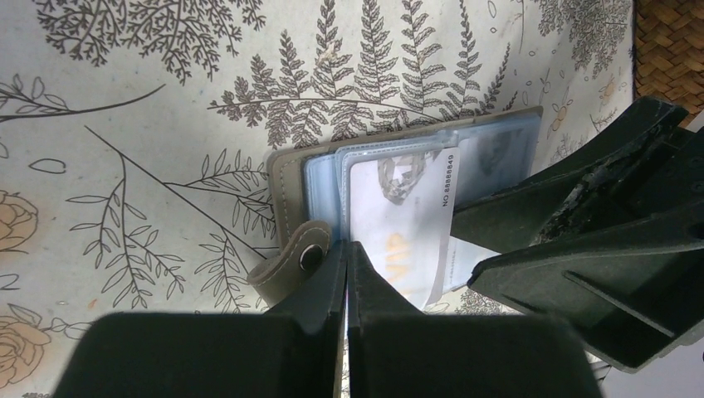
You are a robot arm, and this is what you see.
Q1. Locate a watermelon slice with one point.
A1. I can't spot any watermelon slice.

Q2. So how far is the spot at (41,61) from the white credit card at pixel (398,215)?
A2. approx. 12.5 cm

